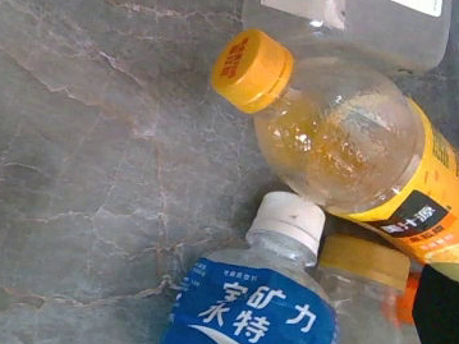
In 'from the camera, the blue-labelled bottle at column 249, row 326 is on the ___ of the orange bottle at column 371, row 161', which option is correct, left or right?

left

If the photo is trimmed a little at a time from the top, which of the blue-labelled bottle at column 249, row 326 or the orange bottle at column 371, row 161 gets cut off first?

the orange bottle

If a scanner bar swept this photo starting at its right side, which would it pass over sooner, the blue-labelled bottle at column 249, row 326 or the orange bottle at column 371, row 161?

the orange bottle

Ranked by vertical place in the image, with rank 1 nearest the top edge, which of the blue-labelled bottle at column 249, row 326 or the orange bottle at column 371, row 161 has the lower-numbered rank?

the orange bottle

